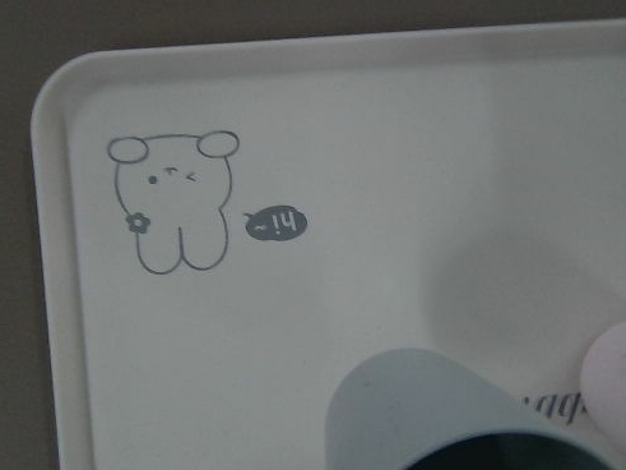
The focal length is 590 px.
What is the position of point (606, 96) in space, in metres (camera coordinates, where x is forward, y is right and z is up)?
(0.284, 0.139, 0.066)

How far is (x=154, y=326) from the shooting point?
273mm

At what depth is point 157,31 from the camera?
27.1cm

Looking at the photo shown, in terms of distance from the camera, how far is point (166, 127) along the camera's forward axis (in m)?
0.270

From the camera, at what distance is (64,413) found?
0.868 feet

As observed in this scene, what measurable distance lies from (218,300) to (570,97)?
19.1cm

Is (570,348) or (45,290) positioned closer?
(45,290)

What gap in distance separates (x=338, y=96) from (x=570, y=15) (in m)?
0.118

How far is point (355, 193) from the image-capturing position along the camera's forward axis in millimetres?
277

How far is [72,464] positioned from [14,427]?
0.033 metres

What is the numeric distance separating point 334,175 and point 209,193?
0.192 feet

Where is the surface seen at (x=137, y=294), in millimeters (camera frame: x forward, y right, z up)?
(272, -81, -27)

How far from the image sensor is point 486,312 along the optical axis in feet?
0.927

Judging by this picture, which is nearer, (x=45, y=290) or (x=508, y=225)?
(x=45, y=290)

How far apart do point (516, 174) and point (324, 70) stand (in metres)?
0.103

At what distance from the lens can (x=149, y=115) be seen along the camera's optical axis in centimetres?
27.0

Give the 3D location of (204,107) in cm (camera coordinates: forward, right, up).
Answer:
(27.1, -5.0, 5.9)

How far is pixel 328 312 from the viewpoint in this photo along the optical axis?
0.278 meters

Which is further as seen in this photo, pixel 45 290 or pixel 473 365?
pixel 473 365

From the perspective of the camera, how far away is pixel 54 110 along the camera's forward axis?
0.857 feet

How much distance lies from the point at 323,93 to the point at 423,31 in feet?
0.176
